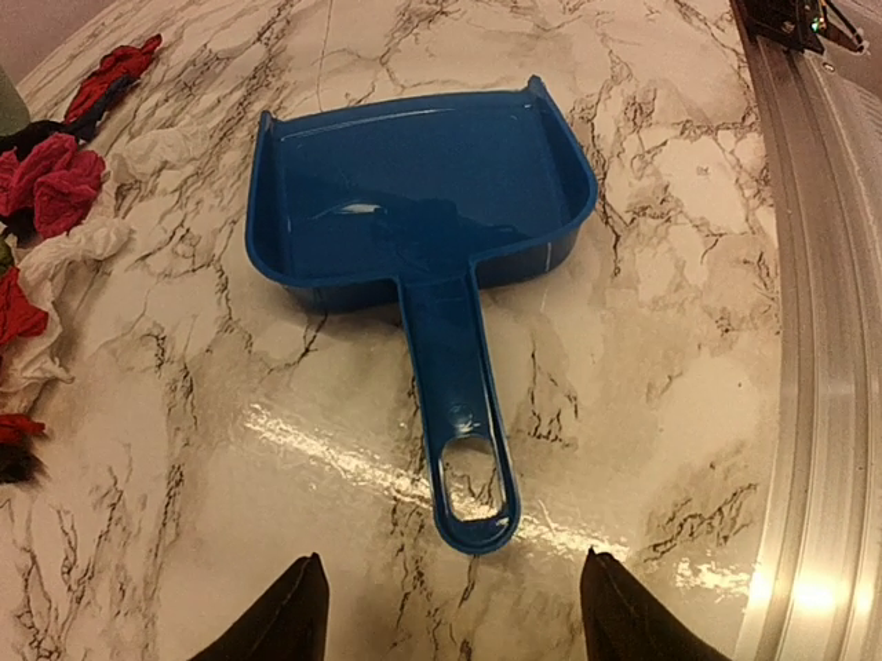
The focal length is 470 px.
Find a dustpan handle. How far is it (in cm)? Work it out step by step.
Position in the image: (438, 309)
Edge pixels: (440, 279), (484, 553)
Apparent size = √((484 − 440)² + (553 − 279)²) = 278 px
True size ≈ 7.5 cm
Distance = focal length × true size / apparent size = 470 × 7.5 / 278 = 12.7 cm
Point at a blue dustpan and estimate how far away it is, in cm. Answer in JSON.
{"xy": [423, 200], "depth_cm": 16.4}
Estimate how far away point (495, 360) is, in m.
0.138
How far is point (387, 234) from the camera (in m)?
0.159
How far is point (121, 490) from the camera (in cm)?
12.4
